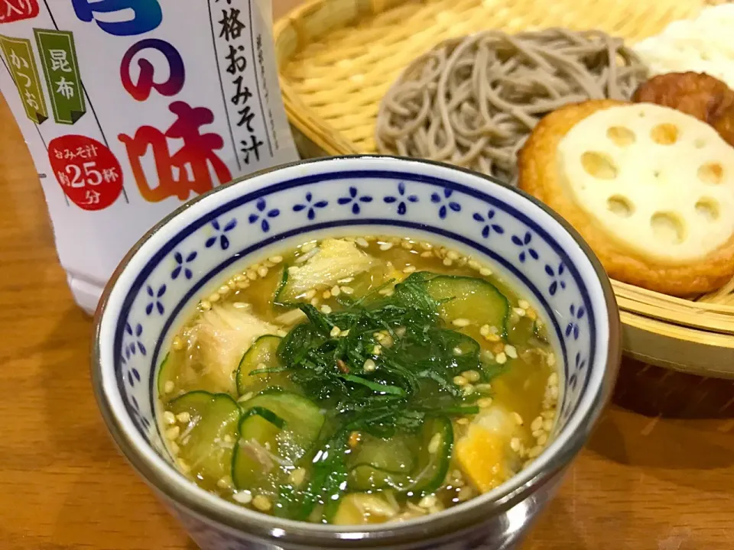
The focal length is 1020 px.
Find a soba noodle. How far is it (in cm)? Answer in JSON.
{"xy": [498, 92], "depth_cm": 37.4}
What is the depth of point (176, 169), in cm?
27.0
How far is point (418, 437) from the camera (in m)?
0.21
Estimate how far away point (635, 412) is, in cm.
27.5
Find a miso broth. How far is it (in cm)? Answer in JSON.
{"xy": [359, 383], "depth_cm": 22.2}
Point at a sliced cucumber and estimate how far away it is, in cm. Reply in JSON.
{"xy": [423, 467], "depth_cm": 21.2}
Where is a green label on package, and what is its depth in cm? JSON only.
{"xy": [61, 74], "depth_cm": 24.0}
